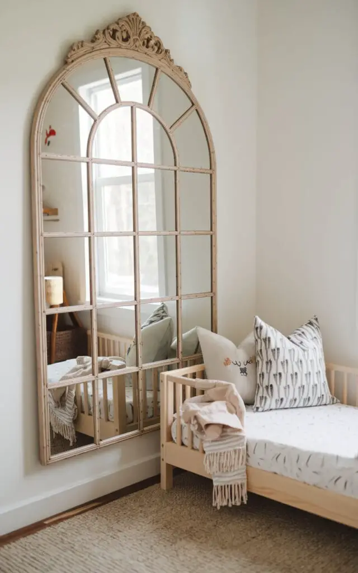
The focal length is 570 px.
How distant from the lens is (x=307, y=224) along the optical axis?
310 centimetres

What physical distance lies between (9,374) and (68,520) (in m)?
0.70

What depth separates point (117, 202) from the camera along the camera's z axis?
2611 millimetres

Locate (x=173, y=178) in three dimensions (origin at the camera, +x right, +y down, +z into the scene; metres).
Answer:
(-0.03, -0.54, 2.86)

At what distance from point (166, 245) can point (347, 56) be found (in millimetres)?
1324

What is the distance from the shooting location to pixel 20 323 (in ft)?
7.67

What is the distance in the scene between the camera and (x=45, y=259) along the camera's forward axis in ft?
7.72

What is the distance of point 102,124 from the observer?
2531mm

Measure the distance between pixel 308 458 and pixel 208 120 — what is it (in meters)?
1.81

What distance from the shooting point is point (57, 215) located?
2.39 metres

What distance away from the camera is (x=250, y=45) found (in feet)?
10.6

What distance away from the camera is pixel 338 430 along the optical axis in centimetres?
246

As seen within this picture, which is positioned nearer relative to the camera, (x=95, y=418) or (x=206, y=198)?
(x=95, y=418)

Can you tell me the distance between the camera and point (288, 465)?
7.44 ft

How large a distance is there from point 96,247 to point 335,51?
160 centimetres

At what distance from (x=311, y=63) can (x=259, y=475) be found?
6.93 ft

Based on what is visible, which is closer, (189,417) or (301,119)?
(189,417)

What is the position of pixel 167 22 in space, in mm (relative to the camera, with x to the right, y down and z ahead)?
(-57, -1302, 2797)

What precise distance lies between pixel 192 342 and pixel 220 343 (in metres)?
0.21

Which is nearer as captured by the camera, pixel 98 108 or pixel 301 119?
pixel 98 108

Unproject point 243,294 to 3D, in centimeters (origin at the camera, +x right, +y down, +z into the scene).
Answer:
(37, 4, 332)
